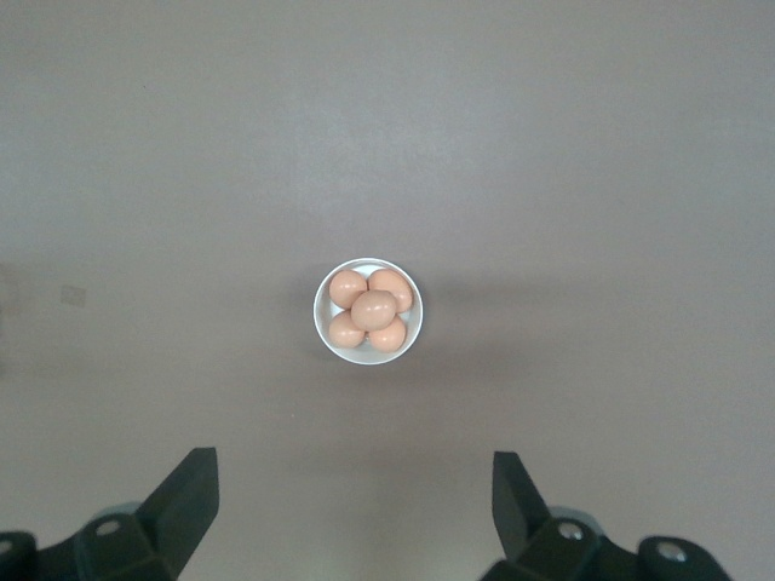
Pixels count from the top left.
Q1. Give the position of the brown egg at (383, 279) in the camera frame (x right, y up, z backward), in inches.
A1. (-0.3, 0.6, -20.4)

